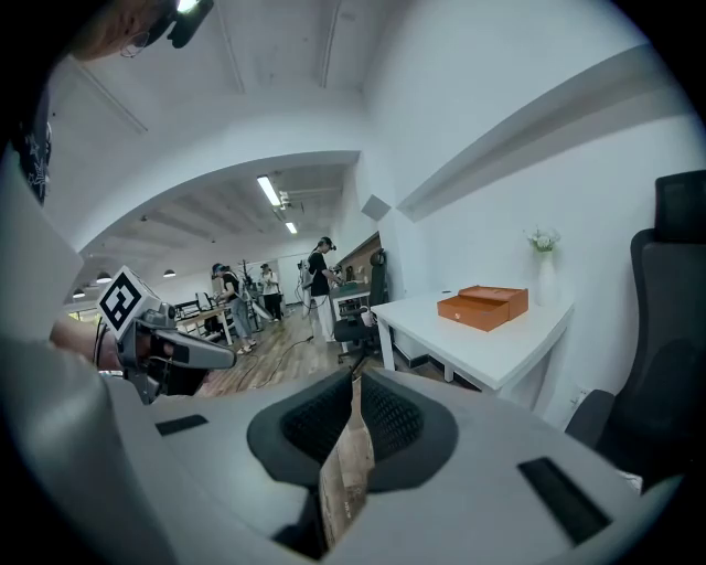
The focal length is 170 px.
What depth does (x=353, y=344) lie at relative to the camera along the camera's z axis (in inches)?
87.74

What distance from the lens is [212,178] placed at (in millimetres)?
1352

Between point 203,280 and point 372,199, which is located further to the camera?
point 203,280

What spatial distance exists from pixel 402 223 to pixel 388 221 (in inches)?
6.62

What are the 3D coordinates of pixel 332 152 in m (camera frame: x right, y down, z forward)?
(-0.226, -1.398, 1.483)

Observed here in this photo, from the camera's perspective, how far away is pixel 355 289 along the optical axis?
245.1 cm

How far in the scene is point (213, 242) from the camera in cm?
489.4

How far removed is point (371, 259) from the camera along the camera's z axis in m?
1.988

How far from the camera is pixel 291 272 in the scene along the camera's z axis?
5.453m

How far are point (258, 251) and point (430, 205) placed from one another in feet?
18.642

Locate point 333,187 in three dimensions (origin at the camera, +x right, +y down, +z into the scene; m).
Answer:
(-0.506, -2.448, 3.793)

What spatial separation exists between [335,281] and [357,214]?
132.8 cm

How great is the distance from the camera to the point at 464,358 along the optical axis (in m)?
0.340

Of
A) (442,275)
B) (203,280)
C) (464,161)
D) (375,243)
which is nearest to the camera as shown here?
(464,161)

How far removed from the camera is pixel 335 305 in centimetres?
213.7

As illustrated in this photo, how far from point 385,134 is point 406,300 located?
158.9 centimetres

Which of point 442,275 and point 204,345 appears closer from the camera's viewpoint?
point 204,345

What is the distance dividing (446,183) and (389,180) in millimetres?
619

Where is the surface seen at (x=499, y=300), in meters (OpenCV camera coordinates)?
(0.533, 0.058, 0.497)

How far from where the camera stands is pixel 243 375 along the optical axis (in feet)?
6.278

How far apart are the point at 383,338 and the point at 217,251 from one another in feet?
21.703

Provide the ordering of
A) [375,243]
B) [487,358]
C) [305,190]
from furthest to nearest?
[305,190]
[375,243]
[487,358]

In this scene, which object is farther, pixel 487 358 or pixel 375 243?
pixel 375 243
